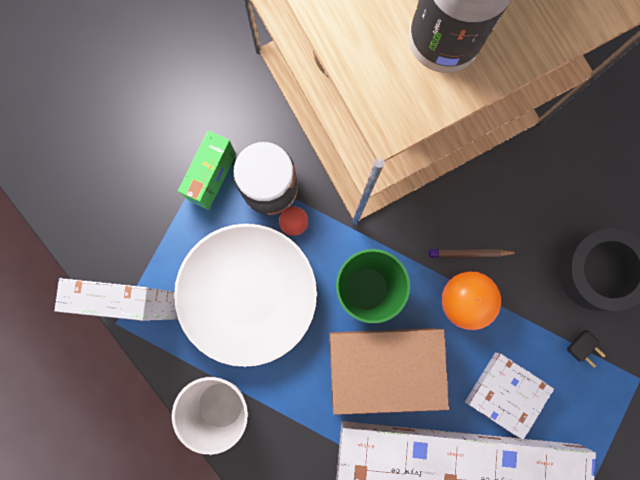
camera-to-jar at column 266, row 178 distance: 814 mm.
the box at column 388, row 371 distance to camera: 821 mm.
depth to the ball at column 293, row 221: 883 mm.
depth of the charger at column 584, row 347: 889 mm.
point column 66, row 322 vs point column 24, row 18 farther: Point column 66, row 322.
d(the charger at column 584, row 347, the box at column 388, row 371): 279 mm.
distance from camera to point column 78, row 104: 941 mm.
